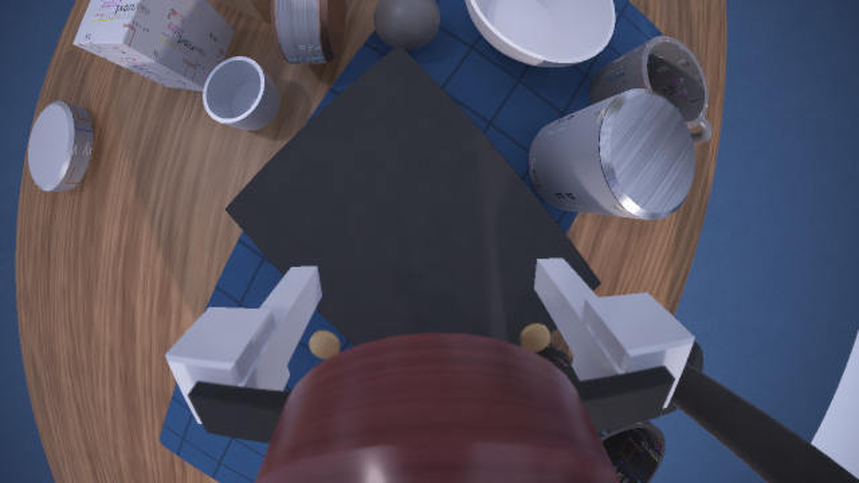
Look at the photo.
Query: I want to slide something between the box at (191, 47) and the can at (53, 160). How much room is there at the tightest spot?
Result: 9.5 centimeters.
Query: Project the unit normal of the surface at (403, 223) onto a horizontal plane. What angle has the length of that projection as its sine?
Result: 0°.
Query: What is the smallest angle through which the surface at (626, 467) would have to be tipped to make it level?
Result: 88°.
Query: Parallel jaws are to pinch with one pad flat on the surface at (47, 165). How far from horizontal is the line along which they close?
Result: 90°.
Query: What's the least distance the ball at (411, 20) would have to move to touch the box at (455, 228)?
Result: 1.8 centimeters.
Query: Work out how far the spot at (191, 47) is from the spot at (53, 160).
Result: 18.5 centimeters.
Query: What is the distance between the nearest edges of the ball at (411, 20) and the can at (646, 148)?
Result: 10.6 centimeters.
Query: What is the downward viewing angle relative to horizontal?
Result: 81°.
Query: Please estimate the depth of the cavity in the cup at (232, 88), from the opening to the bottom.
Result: 4.1 centimeters.
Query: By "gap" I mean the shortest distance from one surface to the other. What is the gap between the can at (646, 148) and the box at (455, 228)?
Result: 2.3 centimeters.
